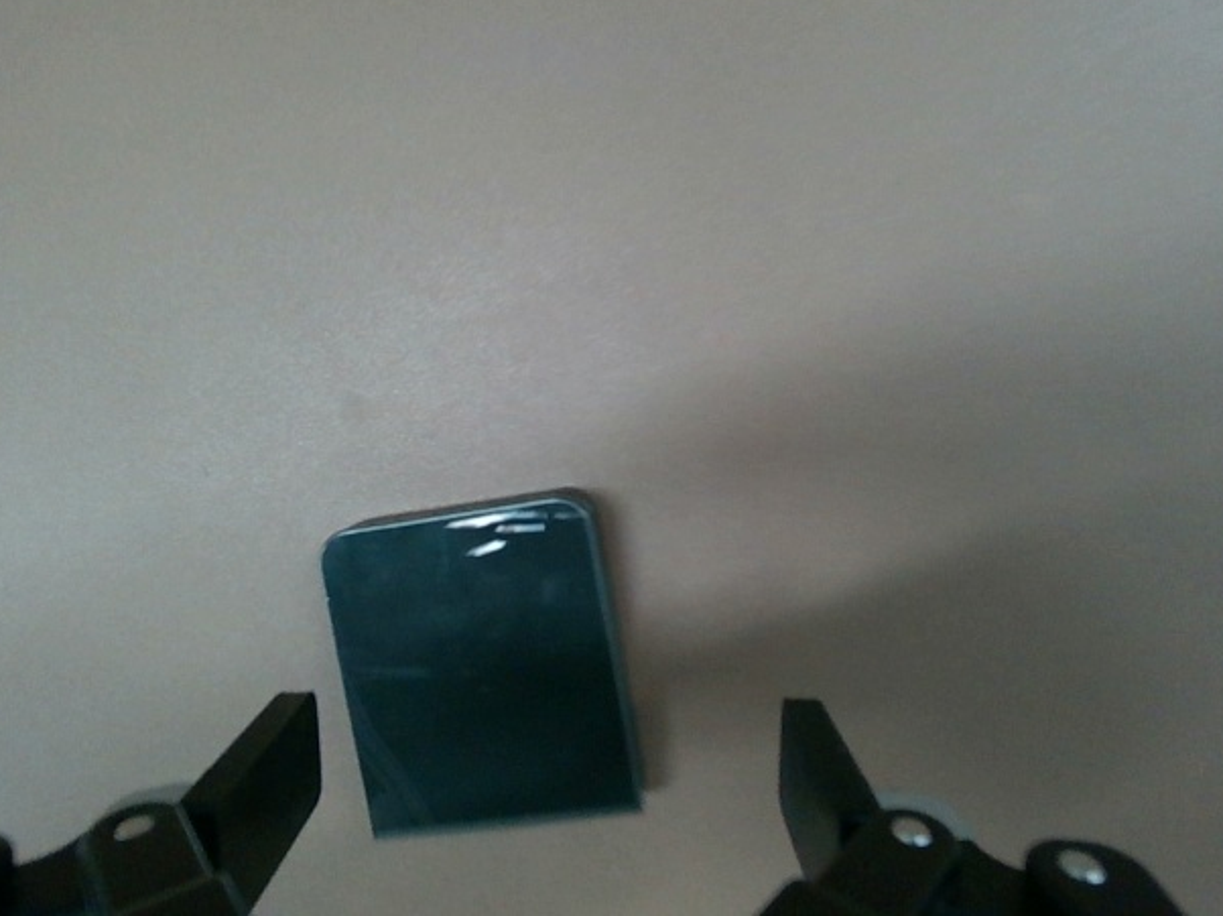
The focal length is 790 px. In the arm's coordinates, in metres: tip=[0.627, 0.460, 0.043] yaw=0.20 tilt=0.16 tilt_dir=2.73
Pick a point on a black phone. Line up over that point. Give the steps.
Black phone: pixel (486, 663)
Spot straight below the gripper: (581, 665)
Error right in the image: about -0.025 m
Error up in the image: about 0.000 m
Image right, in the arm's axes = (cos(yaw), sin(yaw)) = (cos(0.20), sin(0.20)) = (0.980, 0.199)
Image up, in the arm's axes = (-sin(yaw), cos(yaw)) = (-0.199, 0.980)
Move = error right * image right + error up * image up = -0.025 * (0.980, 0.199) + 0.000 * (-0.199, 0.980) = (-0.025, -0.005) m
Goal = tip + move = (0.627, 0.460) + (-0.025, -0.005) = (0.602, 0.455) m
Distance to move = sqrt((-0.025)^2 + (-0.005)^2) = 0.025 m
Lined up already (within 0.02 m)? 0.025 >= 0.02, so no
